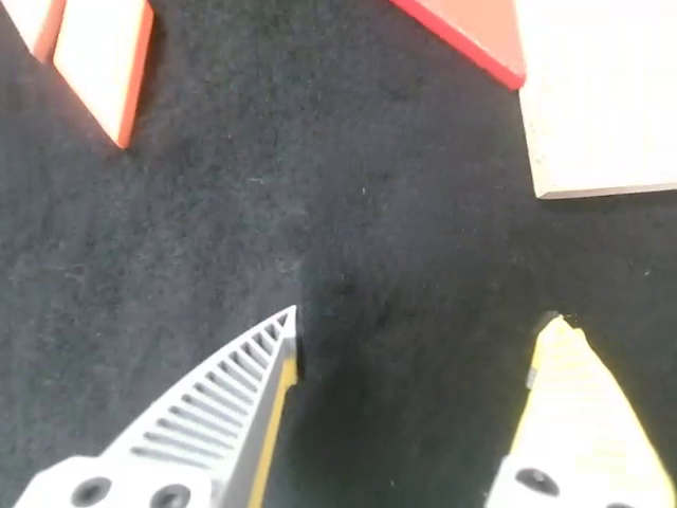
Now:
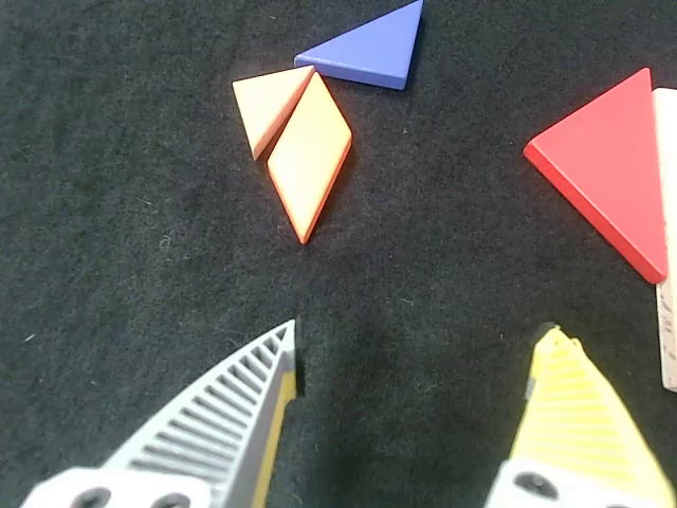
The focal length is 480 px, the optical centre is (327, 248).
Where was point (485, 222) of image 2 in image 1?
[324, 66]
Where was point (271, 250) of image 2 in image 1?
[91, 165]
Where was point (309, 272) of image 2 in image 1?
[141, 177]
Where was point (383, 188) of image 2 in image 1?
[202, 57]
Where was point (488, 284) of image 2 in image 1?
[340, 134]
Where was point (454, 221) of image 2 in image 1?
[290, 74]
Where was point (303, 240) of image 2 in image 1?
[122, 145]
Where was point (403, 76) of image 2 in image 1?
out of view
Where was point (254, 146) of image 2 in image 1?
[33, 47]
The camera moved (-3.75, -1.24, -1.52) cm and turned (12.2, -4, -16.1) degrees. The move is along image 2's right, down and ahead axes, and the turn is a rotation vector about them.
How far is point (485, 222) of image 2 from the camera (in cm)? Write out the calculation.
Match in image 1: (324, 66)
Lens distortion: small
Without the rotation = (324, 66) rotated by (-12.2, 4, 16.1) degrees = (391, 184)
Parallax in x = 391 - 485 = -94 px
Pixels from centre = 391 - 327 = 64 px
Depth = (focal length * move right - pixels from centre * move ahead) / parallax = (480 * (-3.75) - 64 * (-1.52)) / (-94) = (-1800 - (-97.28)) / (-94) = -1702.72 / (-94) = 18.1 cm
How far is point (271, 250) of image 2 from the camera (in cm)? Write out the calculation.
Match in image 1: (91, 165)
Lens distortion: small
Without the rotation = (91, 165) rotated by (-12.2, 4, 16.1) degrees = (153, 214)
Parallax in x = 153 - 271 = -118 px
Pixels from centre = 153 - 327 = -174 px
Depth = (focal length * move right - pixels from centre * move ahead) / parallax = (480 * (-3.75) - (-174) * (-1.52)) / (-118) = (-1800 - 264.48) / (-118) = -2064.48 / (-118) = 17.5 cm
